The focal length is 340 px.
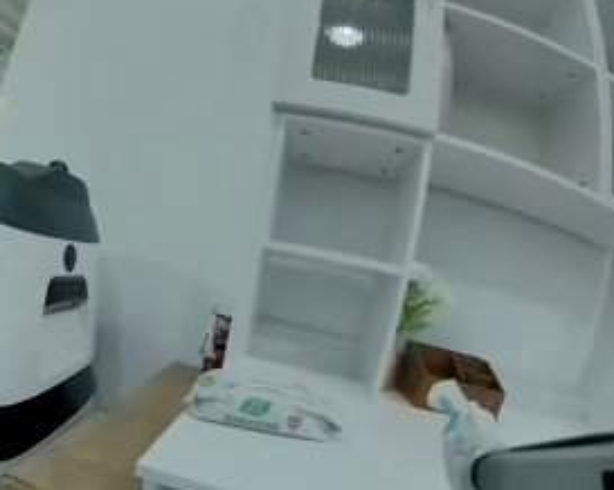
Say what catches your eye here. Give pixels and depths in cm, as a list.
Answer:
- wad (459,428): 16.1 cm

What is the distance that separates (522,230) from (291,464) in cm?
86.4

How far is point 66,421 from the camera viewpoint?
507mm

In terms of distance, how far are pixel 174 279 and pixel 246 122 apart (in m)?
0.457

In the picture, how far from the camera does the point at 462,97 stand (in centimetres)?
89.8

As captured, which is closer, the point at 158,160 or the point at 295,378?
the point at 295,378

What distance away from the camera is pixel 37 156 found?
88.7 cm

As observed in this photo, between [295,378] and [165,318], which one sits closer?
[295,378]

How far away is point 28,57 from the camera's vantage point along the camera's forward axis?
931 millimetres

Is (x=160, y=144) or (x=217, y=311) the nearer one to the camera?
(x=217, y=311)

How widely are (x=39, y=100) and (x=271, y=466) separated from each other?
4.134 feet

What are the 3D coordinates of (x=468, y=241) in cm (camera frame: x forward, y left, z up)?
(87.1, -41.0, 2.1)

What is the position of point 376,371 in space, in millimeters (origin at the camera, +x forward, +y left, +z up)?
(605, -136, -228)

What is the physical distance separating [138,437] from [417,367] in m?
0.561

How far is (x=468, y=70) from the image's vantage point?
2.811ft

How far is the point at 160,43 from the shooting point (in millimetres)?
928

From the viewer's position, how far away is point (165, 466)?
239mm

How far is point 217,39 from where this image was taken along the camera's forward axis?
3.046 feet
